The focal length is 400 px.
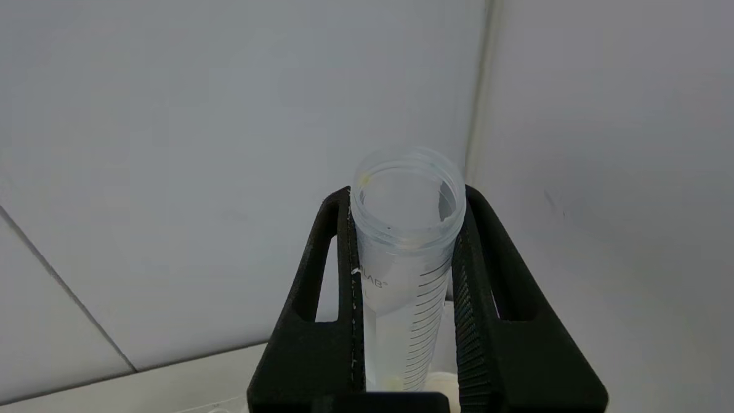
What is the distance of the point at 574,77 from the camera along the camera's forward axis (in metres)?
0.26

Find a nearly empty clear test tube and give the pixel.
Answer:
(406, 236)

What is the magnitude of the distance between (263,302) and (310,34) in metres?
0.30

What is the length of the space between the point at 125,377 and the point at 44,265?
181mm

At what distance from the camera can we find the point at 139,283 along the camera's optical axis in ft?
1.29

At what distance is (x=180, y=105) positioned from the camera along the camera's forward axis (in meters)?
0.30

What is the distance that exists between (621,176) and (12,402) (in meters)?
0.64

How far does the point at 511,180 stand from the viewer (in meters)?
0.35

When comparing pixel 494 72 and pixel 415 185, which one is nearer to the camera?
pixel 415 185

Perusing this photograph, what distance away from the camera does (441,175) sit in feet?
0.52

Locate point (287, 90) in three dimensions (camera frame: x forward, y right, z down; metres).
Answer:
(0.317, -0.062, -0.091)

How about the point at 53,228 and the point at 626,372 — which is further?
the point at 53,228

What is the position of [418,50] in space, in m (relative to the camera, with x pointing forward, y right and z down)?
(0.328, 0.042, -0.126)

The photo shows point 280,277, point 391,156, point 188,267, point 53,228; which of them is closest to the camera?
point 391,156

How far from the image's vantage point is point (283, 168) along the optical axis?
35.8 cm

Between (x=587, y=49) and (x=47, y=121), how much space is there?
36.4 cm

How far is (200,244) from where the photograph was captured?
38.5 cm

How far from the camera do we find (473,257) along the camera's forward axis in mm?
130
